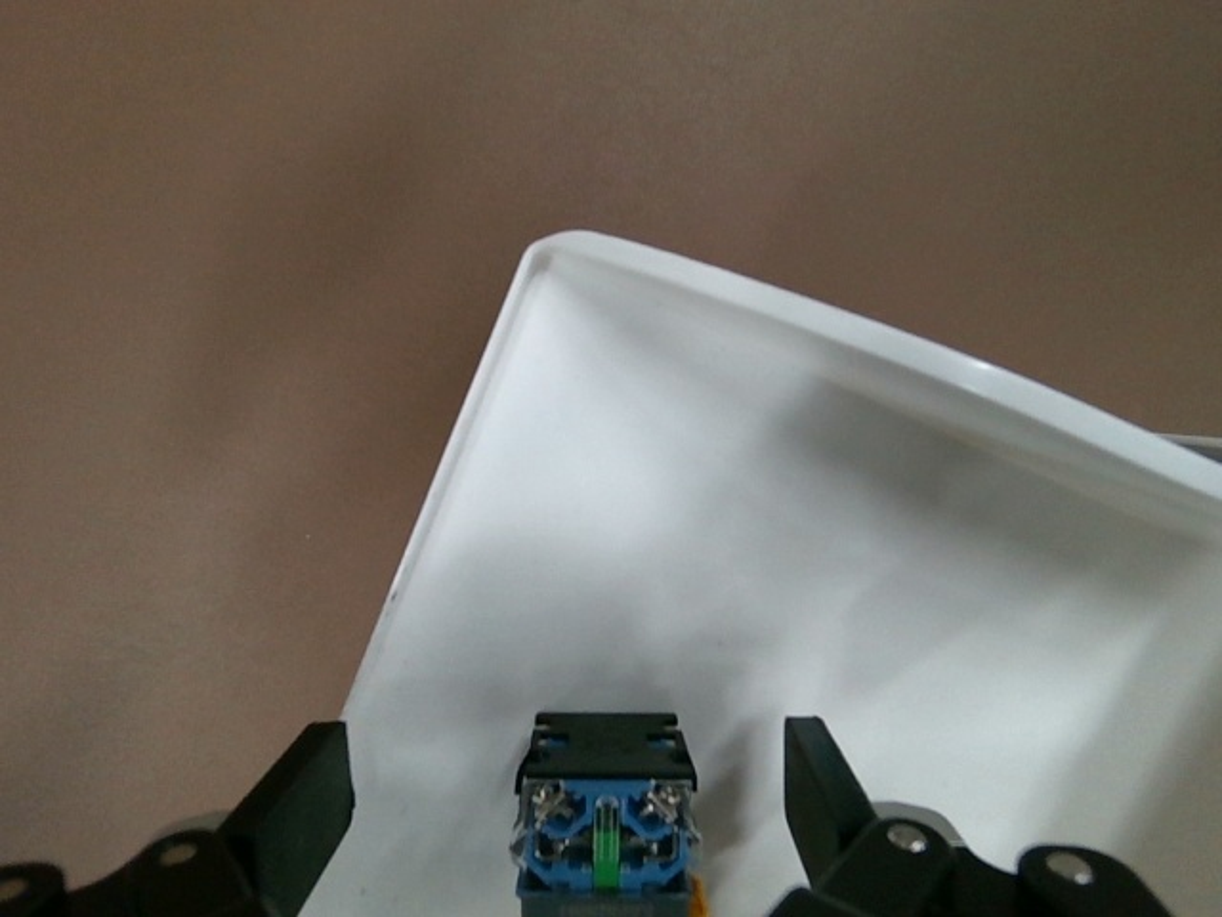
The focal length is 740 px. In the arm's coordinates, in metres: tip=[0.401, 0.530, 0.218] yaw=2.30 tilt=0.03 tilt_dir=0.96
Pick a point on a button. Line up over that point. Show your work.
Button: at (606, 812)
Going straight down, the gripper lands at: (567, 730)
Error right in the picture ~ 0.009 m
Error up in the picture ~ -0.002 m
Picture right, in the arm's axes = (cos(yaw), sin(yaw)) = (cos(2.30), sin(2.30)) = (-0.666, 0.746)
Picture up, in the arm's axes = (-sin(yaw), cos(yaw)) = (-0.746, -0.666)
Move = error right * picture right + error up * picture up = 0.009 * (-0.666, 0.746) + (-0.002) * (-0.746, -0.666) = (-0.005, 0.008) m
Target = tip + move = (0.401, 0.530) + (-0.005, 0.008) = (0.396, 0.538) m
Length of the move = sqrt((-0.005)**2 + 0.008**2) = 0.009 m
Already lined up (within 0.02 m)? 0.009 < 0.02, so yes
